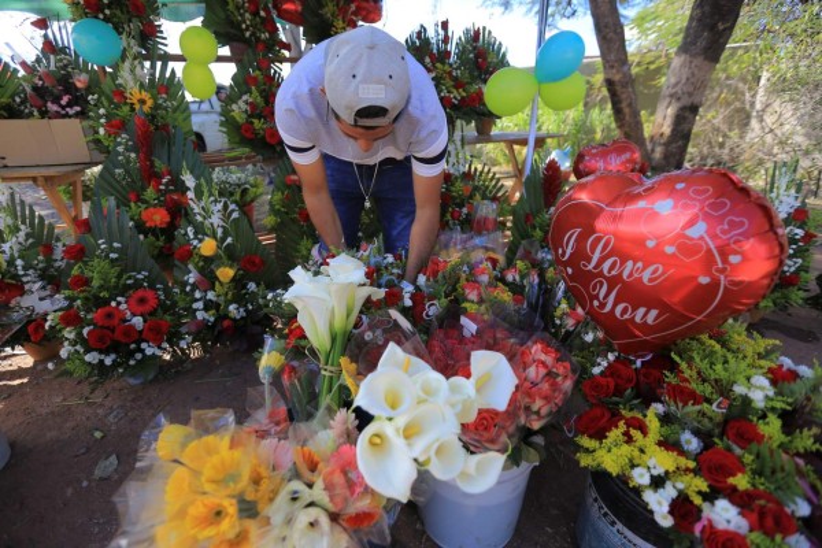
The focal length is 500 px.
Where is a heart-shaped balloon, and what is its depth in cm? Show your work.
Position in the image: (665, 254)
Edge pixels: (555, 259), (785, 245)
Size in pixels = sqrt((785 - 555)^2 + (259 - 245)^2) = 230 px
Actual size: about 44.9 cm
Distance = focal length * actual size / size in pixels = 500 * 44.9 / 230 = 97.6 cm
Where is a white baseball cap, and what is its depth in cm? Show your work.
Position in the image: (366, 76)
Edge pixels: (358, 28), (374, 126)
Size in pixels = sqrt((374 - 358)^2 + (126 - 28)^2) = 99 px
Actual size: about 22.1 cm
Distance = focal length * actual size / size in pixels = 500 * 22.1 / 99 = 111.6 cm
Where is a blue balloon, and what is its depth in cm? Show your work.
Position in the image: (559, 56)
Edge pixels: (537, 81), (578, 34)
Size in pixels = sqrt((578 - 537)^2 + (81 - 34)^2) = 62 px
Actual size: about 24.9 cm
Distance = focal length * actual size / size in pixels = 500 * 24.9 / 62 = 200.8 cm
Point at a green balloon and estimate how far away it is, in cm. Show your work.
Position in the image: (510, 91)
Edge pixels: (487, 106), (533, 76)
Size in pixels = sqrt((533 - 487)^2 + (106 - 76)^2) = 55 px
Actual size: about 23.4 cm
Distance = focal length * actual size / size in pixels = 500 * 23.4 / 55 = 212.7 cm
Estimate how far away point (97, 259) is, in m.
1.537
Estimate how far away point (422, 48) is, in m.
2.666
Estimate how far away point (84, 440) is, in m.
1.511
